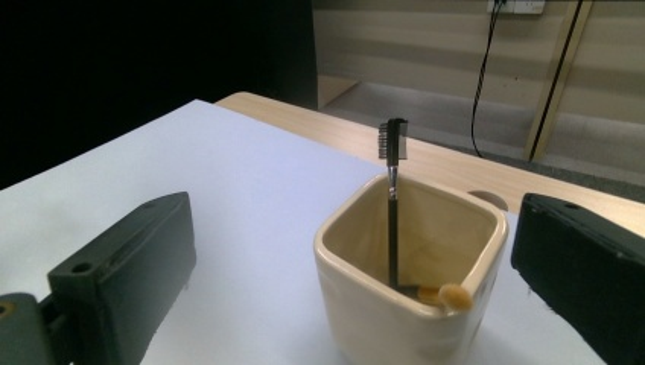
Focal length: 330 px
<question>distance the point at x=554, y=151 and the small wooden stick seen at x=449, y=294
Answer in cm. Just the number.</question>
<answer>152.5</answer>
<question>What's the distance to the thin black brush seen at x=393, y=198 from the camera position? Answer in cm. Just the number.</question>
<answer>20.3</answer>
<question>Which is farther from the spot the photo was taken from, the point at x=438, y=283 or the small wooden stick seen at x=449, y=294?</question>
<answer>point at x=438, y=283</answer>
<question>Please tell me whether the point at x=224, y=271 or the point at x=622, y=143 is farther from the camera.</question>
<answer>point at x=622, y=143</answer>
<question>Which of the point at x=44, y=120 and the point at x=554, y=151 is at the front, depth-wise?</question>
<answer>point at x=44, y=120</answer>
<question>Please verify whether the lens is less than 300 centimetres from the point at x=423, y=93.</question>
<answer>Yes.</answer>
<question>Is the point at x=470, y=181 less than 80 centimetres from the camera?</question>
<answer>Yes.</answer>
